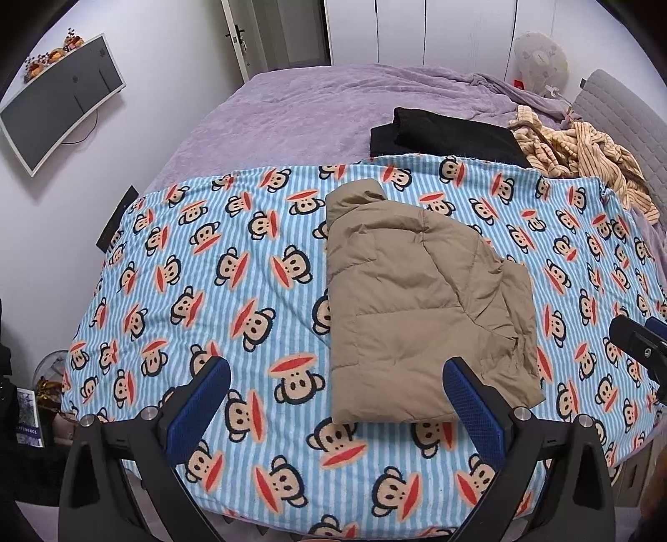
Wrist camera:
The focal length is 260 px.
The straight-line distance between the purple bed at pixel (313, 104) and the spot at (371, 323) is 87.4 cm.
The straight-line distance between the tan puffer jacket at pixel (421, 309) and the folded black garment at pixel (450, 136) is 54.4 cm.
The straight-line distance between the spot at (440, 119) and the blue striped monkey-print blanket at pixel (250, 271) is 64.4 cm.
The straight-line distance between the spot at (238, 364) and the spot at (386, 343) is 23.5 cm.
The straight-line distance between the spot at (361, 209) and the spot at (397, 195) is 19.1 cm.
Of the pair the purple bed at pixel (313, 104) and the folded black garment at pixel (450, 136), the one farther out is the purple bed.
